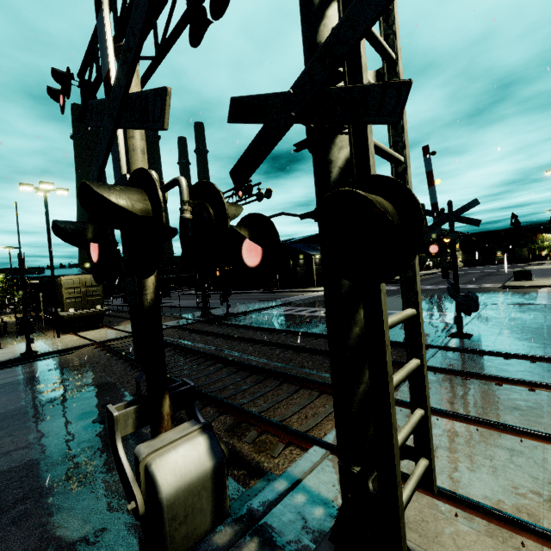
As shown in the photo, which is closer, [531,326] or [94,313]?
[531,326]

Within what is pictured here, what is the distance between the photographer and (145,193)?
71.5 inches

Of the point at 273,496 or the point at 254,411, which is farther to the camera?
the point at 254,411

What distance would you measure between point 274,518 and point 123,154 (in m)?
4.54

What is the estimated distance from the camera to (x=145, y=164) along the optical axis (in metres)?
2.50

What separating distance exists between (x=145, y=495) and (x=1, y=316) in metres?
61.3

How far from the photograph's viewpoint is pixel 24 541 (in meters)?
3.69

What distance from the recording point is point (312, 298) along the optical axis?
104 feet

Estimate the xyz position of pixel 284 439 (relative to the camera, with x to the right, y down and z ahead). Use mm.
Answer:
(165, 3000, 5039)

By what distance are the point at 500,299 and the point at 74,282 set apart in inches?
1226

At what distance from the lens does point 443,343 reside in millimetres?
9703

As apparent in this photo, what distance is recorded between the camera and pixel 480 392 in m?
6.11

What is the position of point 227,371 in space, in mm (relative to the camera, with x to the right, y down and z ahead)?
(-1623, 3261, 9359)

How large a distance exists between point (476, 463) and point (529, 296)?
2218 cm

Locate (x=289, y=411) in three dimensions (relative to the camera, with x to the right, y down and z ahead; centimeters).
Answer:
(32, 308, 625)

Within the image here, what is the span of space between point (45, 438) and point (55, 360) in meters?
8.96

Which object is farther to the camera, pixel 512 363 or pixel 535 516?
pixel 512 363

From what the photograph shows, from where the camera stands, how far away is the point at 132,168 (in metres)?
2.44

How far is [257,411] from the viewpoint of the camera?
631cm

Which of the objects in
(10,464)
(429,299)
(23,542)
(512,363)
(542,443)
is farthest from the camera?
(429,299)

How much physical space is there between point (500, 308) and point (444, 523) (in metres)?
15.9

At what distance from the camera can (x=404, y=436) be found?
7.35 ft

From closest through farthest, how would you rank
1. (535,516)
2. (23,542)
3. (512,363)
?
1. (535,516)
2. (23,542)
3. (512,363)
